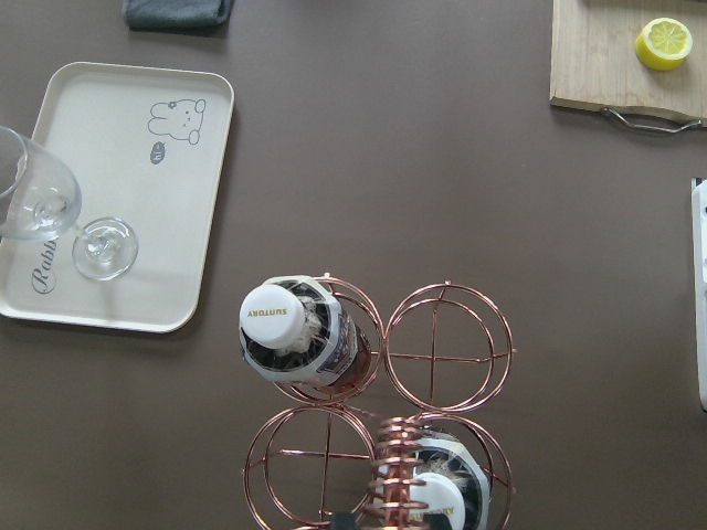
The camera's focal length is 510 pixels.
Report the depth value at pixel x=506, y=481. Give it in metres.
0.500 metres.
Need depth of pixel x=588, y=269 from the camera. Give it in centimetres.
55.9 centimetres.
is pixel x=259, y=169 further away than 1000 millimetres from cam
No.
